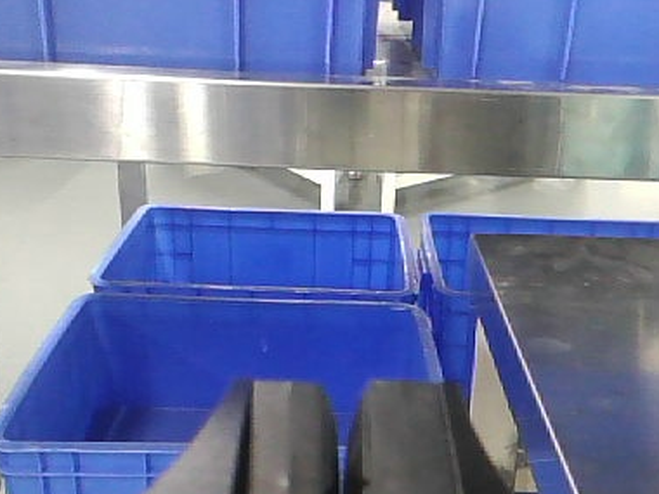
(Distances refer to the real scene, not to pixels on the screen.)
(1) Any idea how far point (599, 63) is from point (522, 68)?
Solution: roughly 55 millimeters
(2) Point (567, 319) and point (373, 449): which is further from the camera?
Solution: point (567, 319)
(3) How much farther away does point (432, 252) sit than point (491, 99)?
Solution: roughly 637 millimeters
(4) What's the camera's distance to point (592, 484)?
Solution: roughly 351 millimeters
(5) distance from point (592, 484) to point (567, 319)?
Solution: roughly 154 millimeters
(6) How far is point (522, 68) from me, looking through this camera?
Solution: roughly 628 millimeters
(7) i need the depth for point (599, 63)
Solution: roughly 628 millimeters
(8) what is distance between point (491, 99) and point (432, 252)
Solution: roughly 647 millimeters
